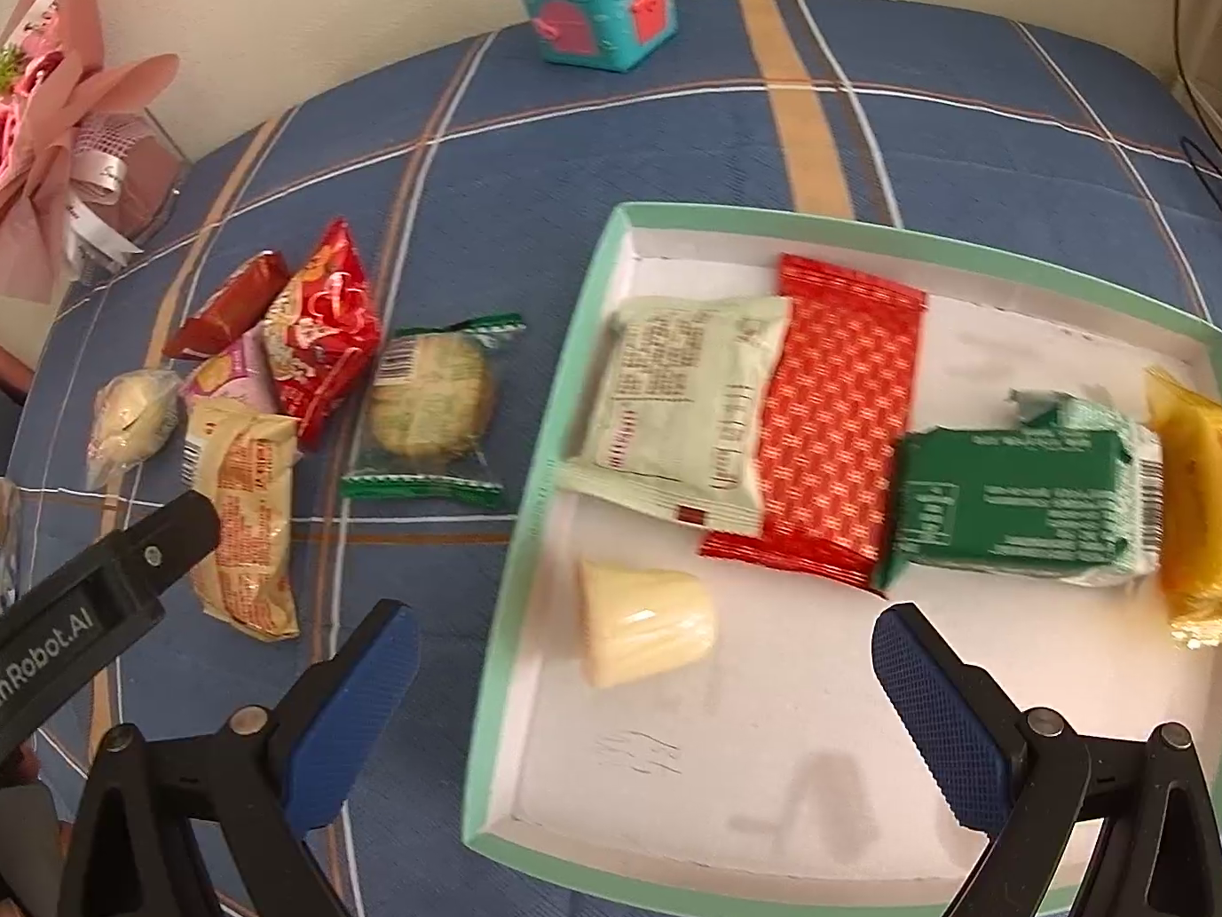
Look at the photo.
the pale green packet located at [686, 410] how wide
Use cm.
About 5 cm.
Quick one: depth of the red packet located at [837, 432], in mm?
About 169 mm.
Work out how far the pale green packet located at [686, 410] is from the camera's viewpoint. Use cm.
About 17 cm.
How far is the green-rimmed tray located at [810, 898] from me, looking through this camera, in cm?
About 12 cm.
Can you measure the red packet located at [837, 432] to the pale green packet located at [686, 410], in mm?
About 50 mm.
